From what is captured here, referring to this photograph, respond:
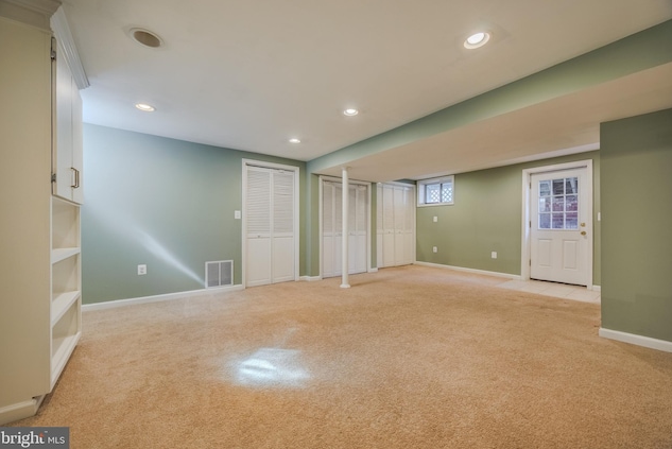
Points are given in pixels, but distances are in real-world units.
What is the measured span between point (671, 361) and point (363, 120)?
341cm

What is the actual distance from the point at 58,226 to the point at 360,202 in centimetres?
480

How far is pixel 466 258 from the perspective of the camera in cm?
609

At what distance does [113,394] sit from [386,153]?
3.58m

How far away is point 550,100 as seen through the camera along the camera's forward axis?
2082mm

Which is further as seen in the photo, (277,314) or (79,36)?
(277,314)

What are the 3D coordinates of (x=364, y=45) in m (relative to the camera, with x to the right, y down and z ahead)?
(0.20, -1.26, 1.85)

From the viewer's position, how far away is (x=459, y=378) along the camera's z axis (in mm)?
1820

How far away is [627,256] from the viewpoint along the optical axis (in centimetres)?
240

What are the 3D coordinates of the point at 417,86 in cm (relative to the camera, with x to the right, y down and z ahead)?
(74, -125, 238)

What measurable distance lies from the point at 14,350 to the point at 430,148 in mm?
3939

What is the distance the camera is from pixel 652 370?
75.1 inches

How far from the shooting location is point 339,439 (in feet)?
4.23

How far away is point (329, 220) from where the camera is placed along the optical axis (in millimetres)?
5484

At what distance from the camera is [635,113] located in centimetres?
230

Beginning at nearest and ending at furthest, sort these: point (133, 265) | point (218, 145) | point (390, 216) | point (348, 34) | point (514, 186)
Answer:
1. point (348, 34)
2. point (133, 265)
3. point (218, 145)
4. point (514, 186)
5. point (390, 216)

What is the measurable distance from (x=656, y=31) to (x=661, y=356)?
240 centimetres

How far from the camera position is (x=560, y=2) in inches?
58.4

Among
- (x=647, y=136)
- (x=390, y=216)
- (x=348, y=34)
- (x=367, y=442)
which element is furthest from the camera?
(x=390, y=216)

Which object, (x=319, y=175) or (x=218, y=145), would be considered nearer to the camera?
(x=218, y=145)

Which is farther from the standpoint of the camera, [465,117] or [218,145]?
[218,145]

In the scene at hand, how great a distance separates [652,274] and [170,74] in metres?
4.47

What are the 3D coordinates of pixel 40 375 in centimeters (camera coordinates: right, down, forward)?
(-165, 84, 147)
